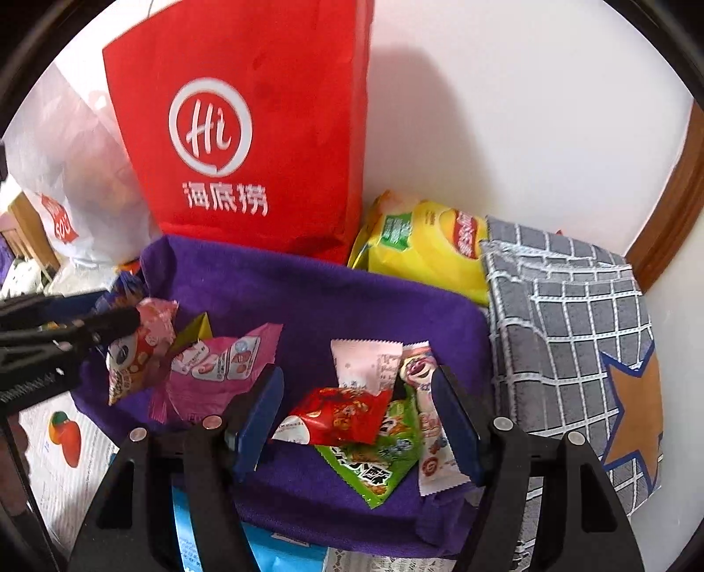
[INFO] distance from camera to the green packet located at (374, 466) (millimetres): 144
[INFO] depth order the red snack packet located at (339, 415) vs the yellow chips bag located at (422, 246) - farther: yellow chips bag
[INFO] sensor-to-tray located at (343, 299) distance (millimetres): 238
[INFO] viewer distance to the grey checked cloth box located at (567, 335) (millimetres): 209
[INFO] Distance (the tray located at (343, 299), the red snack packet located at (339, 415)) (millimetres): 116
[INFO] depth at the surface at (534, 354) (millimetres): 168
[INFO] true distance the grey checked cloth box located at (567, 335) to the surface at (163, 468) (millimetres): 311
